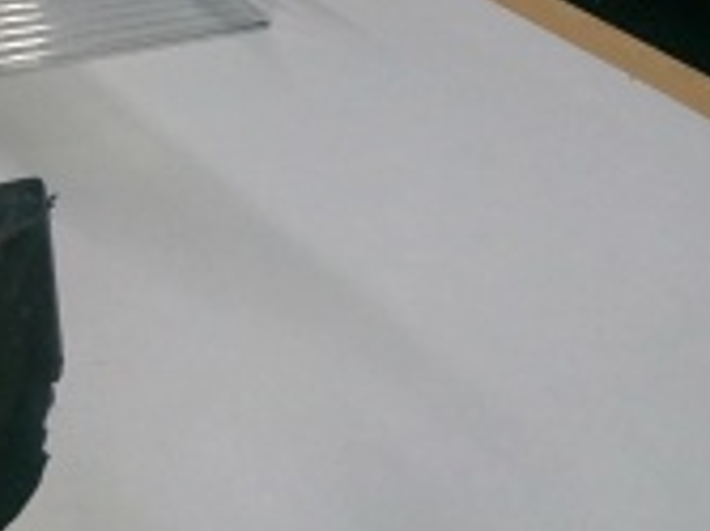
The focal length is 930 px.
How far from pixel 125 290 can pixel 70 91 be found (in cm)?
11.1

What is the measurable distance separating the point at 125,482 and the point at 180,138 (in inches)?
5.85

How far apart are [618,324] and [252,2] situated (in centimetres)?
22.3

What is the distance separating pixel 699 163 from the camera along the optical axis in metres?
0.400

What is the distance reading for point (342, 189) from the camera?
32.9 centimetres

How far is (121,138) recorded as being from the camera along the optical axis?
12.76 inches

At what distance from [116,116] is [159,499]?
0.539 feet

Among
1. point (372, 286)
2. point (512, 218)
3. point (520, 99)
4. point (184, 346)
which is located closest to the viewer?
point (184, 346)

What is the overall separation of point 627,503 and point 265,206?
144 millimetres

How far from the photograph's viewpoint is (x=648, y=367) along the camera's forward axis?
0.956 feet

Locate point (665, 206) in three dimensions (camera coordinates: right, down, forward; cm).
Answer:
(12.2, -2.4, 36.7)

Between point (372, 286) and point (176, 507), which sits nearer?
point (176, 507)

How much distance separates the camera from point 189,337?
10.18 inches

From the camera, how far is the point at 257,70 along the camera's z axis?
1.256 ft

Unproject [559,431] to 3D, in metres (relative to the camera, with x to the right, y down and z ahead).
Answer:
(0.056, 0.045, 0.263)

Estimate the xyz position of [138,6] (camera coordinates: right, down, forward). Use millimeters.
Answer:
(-97, -116, 401)

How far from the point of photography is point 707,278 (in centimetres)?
33.6

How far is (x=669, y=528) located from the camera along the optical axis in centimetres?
24.6

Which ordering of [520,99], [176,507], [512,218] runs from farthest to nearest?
1. [520,99]
2. [512,218]
3. [176,507]

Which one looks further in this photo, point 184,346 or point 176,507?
point 184,346

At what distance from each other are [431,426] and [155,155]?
139 millimetres

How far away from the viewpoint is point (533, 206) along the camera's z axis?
34.8cm
